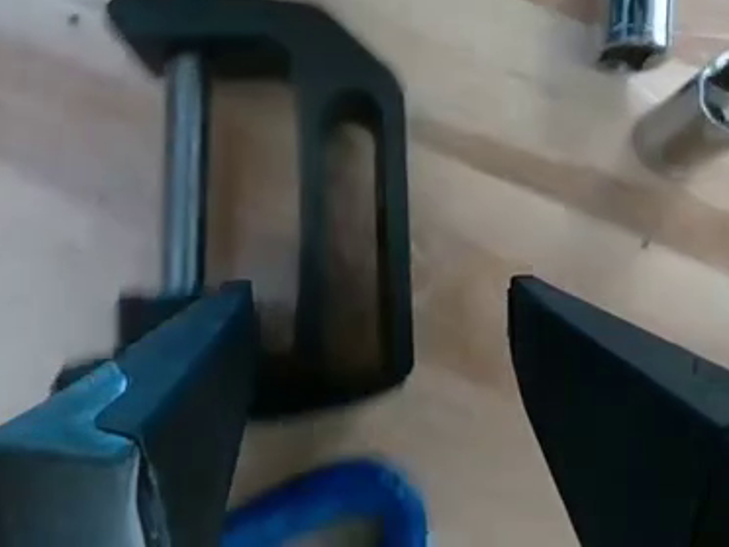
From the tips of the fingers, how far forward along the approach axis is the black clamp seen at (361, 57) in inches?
~0.9 inches.
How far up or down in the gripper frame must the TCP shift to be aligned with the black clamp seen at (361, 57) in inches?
Up by 1.5 inches.
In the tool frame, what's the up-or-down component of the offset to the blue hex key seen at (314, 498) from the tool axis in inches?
Down by 1.7 inches.
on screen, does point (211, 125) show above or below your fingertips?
Above.
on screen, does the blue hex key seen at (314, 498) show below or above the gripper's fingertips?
Below.
